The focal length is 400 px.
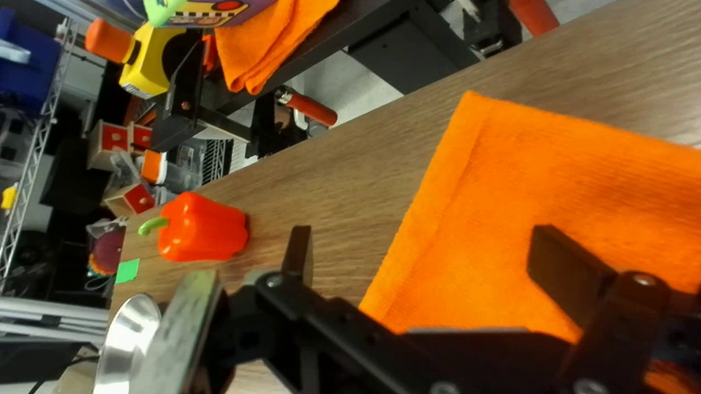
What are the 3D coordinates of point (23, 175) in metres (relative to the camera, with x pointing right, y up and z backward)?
(-0.883, 0.063, -1.080)

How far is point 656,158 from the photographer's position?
0.142m

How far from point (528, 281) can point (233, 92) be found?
320mm

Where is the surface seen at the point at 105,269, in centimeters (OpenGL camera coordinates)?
(-81.9, -23.5, -133.5)

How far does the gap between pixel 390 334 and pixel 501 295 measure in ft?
0.343

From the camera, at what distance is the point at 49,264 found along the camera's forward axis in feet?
5.064

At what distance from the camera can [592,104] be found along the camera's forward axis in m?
0.171

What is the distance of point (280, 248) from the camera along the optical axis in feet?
0.958

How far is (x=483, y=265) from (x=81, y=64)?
6.793 ft

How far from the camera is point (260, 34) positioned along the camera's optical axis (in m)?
0.337

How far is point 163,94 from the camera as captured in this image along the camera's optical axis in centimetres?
45.6

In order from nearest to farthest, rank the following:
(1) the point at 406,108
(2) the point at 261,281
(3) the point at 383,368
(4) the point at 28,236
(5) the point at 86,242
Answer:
(3) the point at 383,368 < (2) the point at 261,281 < (1) the point at 406,108 < (4) the point at 28,236 < (5) the point at 86,242

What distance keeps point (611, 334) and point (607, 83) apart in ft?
0.405

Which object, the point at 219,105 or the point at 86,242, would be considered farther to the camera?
the point at 86,242

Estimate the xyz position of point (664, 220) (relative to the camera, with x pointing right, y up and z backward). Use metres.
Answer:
(0.109, -0.008, -0.141)

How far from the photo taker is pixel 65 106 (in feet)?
5.625

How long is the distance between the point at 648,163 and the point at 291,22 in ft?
0.881

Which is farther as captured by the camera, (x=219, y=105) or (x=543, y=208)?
(x=219, y=105)

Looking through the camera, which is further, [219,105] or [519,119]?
[219,105]

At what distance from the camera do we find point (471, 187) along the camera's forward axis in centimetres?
19.3

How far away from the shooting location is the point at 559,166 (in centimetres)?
16.6

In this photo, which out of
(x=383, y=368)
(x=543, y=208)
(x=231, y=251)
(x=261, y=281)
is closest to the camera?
(x=383, y=368)

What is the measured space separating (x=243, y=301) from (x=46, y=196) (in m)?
1.658
